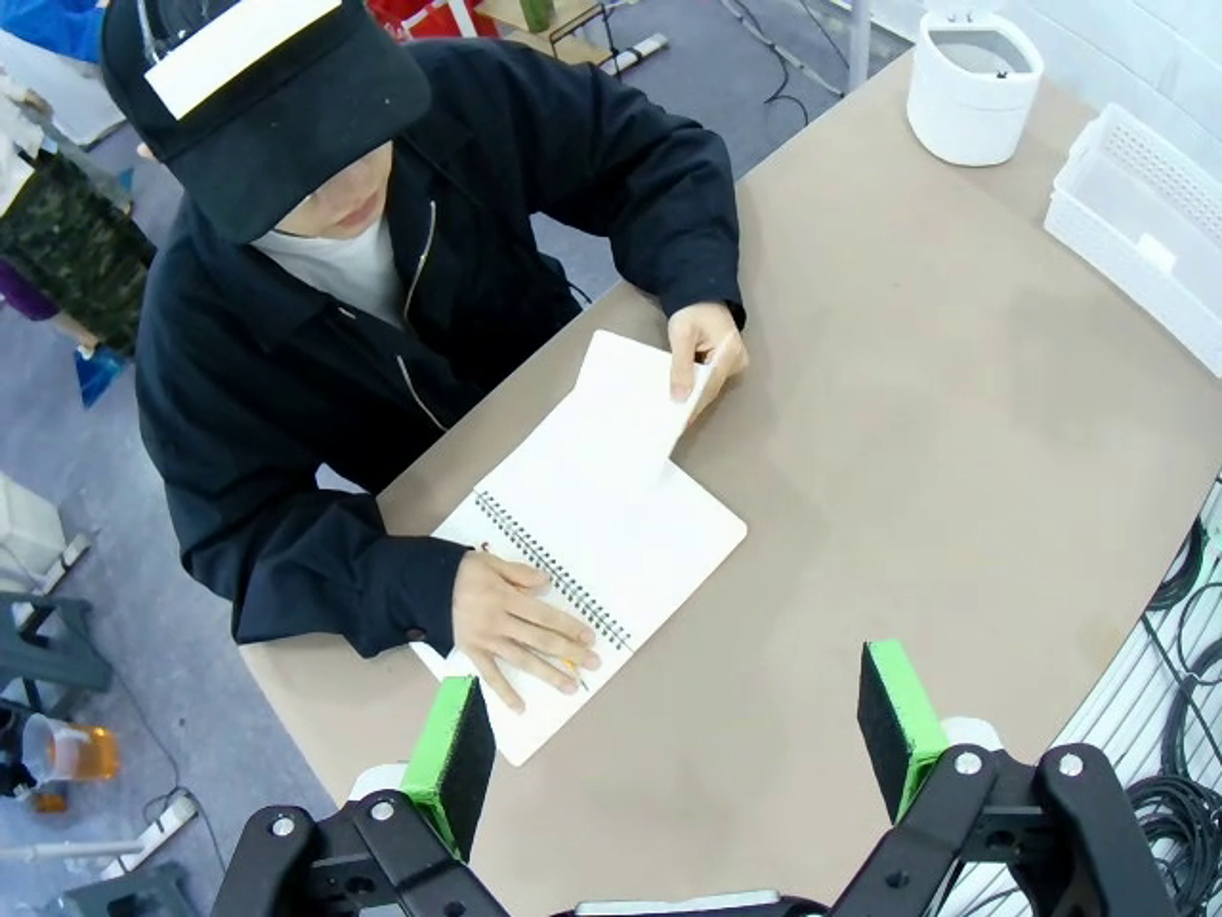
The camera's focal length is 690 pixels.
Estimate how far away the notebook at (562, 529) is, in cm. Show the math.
Actual size ≈ 21.0 cm
Endpoints: (491, 472), (669, 616)
Size in pixels = √((669 − 491)² + (616 − 472)²) = 229 px
Depth = focal length × actual size / size in pixels = 690 × 21.0 / 229 = 63.3 cm
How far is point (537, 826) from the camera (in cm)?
52.8
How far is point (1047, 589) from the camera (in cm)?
51.5
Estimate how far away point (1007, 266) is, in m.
0.62
